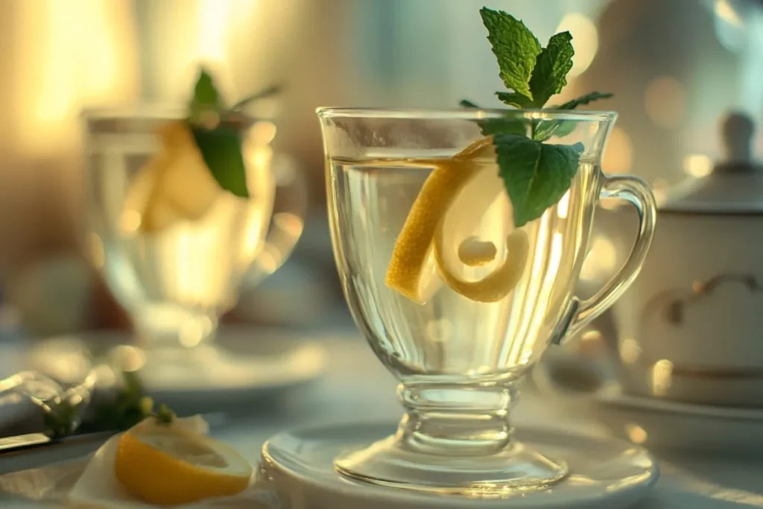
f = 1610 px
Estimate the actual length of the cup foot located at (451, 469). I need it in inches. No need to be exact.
Approximately 3 inches.
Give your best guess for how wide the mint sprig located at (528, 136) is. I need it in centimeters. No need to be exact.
Approximately 4 centimeters.
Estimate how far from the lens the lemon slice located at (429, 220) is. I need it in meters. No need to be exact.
Approximately 0.48 meters.
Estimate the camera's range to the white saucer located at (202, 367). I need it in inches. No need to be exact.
Approximately 27 inches.
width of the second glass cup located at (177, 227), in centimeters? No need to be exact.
Approximately 10 centimeters.
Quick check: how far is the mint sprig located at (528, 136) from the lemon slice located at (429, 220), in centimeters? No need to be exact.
Approximately 4 centimeters.
